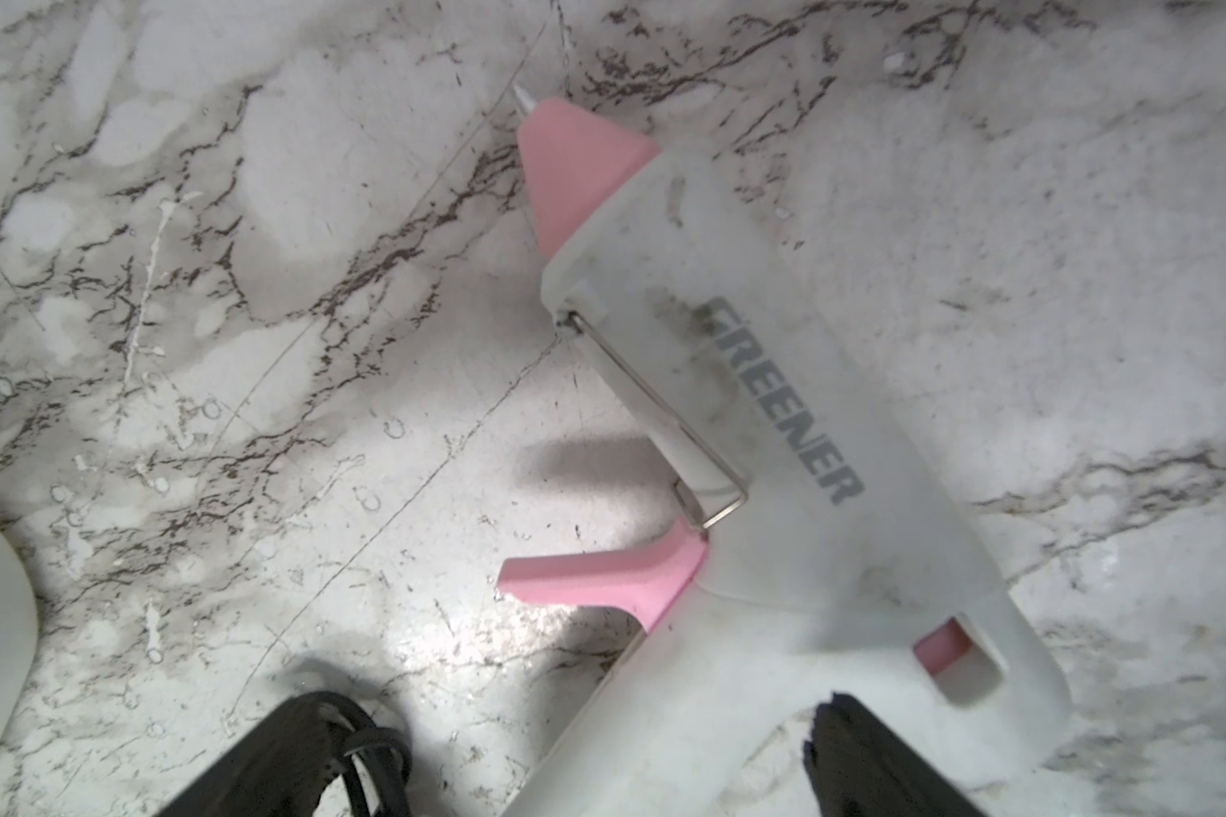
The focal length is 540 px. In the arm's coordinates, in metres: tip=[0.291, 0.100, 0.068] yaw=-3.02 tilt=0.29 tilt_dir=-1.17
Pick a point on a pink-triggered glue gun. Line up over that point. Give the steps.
Pink-triggered glue gun: pixel (824, 580)
Spot straight below the gripper: (588, 575)
Error right in the image: about 0.048 m
Error up in the image: about 0.020 m
Image right, in the arm's axes = (cos(yaw), sin(yaw)) = (cos(-3.02), sin(-3.02)) = (-0.993, -0.121)
Image up, in the arm's axes = (-sin(yaw), cos(yaw)) = (0.121, -0.993)
Move = error right * image right + error up * image up = 0.048 * (-0.993, -0.121) + 0.020 * (0.121, -0.993) = (-0.045, -0.026) m
Goal = tip + move = (0.291, 0.100) + (-0.045, -0.026) = (0.246, 0.074) m
Length of the move = sqrt((-0.045)^2 + (-0.026)^2) = 0.052 m
Lined up before the move (within 0.02 m)? 0.052 >= 0.02, so no
